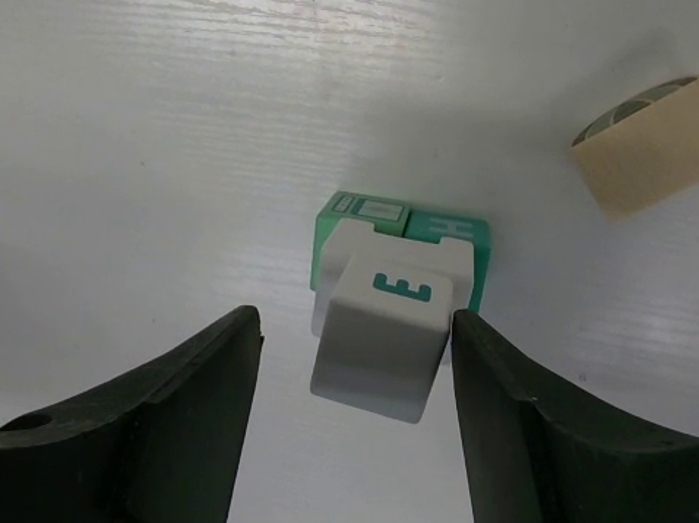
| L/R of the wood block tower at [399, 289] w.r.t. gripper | right |
